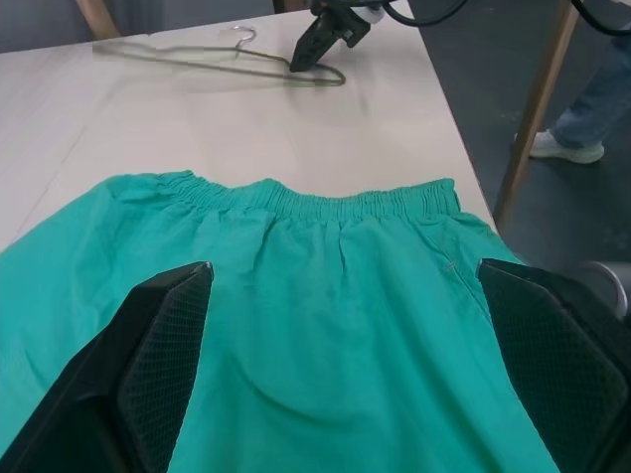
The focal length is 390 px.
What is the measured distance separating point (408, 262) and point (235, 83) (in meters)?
0.33

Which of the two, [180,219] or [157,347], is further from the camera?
[180,219]

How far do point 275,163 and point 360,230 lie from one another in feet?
0.40

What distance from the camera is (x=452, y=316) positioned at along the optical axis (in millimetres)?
204

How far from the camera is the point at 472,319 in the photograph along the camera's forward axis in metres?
0.20

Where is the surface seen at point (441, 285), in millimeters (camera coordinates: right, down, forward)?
(70, 27, 218)

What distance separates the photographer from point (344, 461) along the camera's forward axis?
0.17m

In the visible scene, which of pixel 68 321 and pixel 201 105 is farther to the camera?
pixel 201 105

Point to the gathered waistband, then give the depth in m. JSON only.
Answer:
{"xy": [326, 203], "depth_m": 0.274}

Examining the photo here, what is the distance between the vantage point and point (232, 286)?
0.24m

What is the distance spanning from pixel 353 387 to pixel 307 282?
0.218ft

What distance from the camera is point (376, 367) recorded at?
7.85 inches

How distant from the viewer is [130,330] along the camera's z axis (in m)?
0.07

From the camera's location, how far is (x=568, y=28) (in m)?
0.64

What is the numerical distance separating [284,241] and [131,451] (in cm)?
19.8

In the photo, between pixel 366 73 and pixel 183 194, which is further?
pixel 366 73

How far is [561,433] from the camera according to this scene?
7.1cm

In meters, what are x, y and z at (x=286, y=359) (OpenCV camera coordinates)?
(-0.015, 0.065, 0.206)
